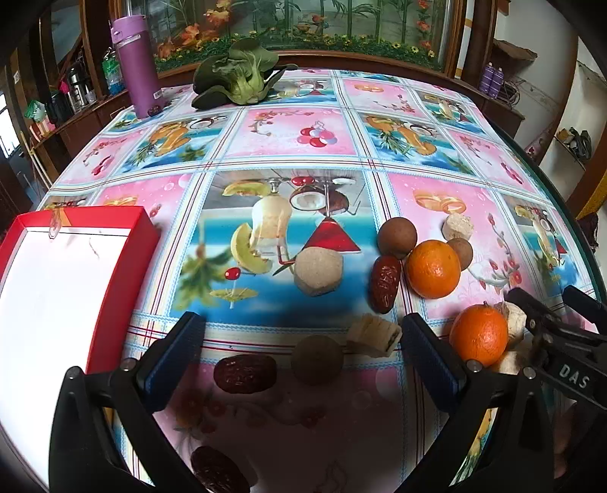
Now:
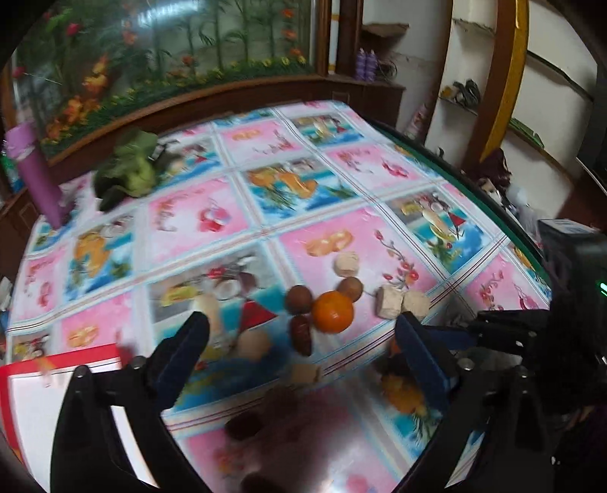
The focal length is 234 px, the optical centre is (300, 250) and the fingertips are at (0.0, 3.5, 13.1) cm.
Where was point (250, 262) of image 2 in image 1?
[347, 184]
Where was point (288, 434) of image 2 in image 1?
[303, 414]
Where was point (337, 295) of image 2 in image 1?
[446, 247]
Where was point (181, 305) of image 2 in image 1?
[245, 199]
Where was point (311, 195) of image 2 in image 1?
[429, 154]
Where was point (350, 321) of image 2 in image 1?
[451, 289]
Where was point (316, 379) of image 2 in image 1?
[387, 347]
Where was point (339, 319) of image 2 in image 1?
[441, 279]
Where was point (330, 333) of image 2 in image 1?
[420, 295]
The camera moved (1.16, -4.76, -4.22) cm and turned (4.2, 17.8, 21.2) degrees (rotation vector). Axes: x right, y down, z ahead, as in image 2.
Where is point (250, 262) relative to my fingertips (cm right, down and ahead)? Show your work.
Same point in image 1: (347, 184)
Lens distortion: small
With the camera's turn undone = (347, 184) rotated by (-4.2, -17.8, -21.2) degrees = (252, 203)
Parallax in y = 203 - 262 = -59 px
Pixels from centre = 203 - 250 = -47 px
Depth = (focal length * move down - pixels from centre * move ahead) / parallax = (234 * (-4.76) - (-47) * (-4.22)) / (-59) = (-1113.84 - 198.34) / (-59) = -1312.18 / (-59) = 22.2 cm
Right of the camera: about -4.9 cm
Down from the camera: about 1.2 cm
From the fingertips = (right, down, depth) - fingertips = (-4.9, 1.2, 22.2) - (0.0, 3.5, 13.1) = (-4.9, -2.3, 9.1) cm
If I closed now, would that point be between the fingertips? no
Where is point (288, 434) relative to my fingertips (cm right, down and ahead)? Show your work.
Same point in image 1: (303, 414)
Lens distortion: too large to triangulate
Depth: about 12.1 cm
Right of the camera: about -0.8 cm
Down from the camera: about 12.5 cm
From the fingertips = (right, down, depth) - fingertips = (-0.8, 12.5, 12.1) - (0.0, 3.5, 13.1) = (-0.8, 9.0, -1.0) cm
If I closed now, would that point be between the fingertips? no
